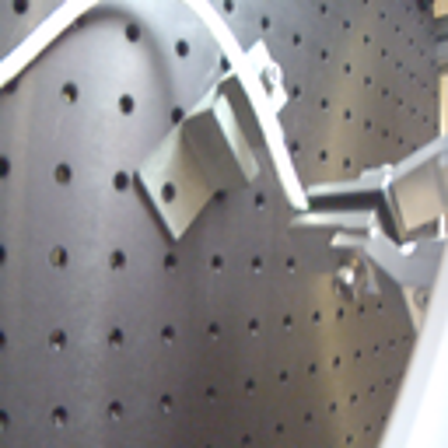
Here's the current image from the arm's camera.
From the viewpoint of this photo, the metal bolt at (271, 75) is 7.2 in away.
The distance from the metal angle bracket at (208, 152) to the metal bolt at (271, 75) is 2.1 in.
